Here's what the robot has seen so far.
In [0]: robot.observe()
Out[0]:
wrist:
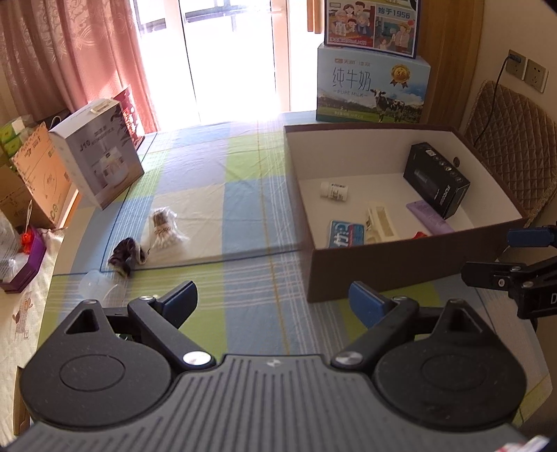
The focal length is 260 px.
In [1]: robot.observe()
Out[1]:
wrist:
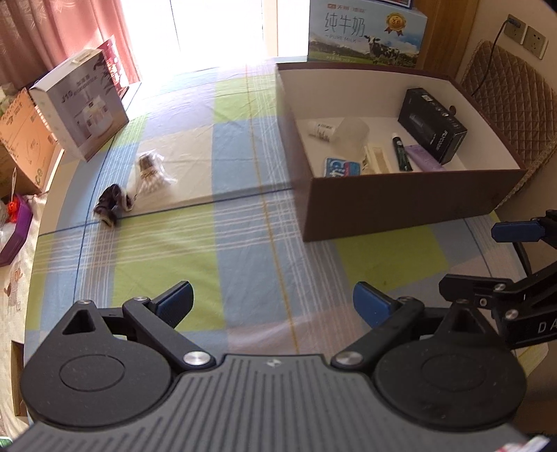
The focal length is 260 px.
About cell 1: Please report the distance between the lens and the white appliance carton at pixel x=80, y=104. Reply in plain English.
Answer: It's roughly 0.328 m from the lens.
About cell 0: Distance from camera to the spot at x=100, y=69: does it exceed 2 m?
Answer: No
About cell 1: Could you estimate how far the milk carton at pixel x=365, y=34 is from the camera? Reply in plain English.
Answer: Depth: 0.452 m.
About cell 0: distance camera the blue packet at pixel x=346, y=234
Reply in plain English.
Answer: I'd estimate 0.348 m.
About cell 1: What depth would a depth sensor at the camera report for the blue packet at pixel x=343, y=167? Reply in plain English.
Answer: Looks like 0.336 m.
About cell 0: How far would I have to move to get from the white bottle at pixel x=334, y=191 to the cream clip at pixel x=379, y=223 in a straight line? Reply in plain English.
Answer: About 0.095 m apart.
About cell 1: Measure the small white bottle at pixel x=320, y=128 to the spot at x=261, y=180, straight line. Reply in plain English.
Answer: Looks like 0.129 m.
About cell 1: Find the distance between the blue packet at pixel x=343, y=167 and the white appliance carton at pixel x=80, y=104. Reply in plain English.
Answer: Somewhere around 0.455 m.
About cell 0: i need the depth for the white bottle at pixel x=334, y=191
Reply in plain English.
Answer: Maybe 0.416 m.
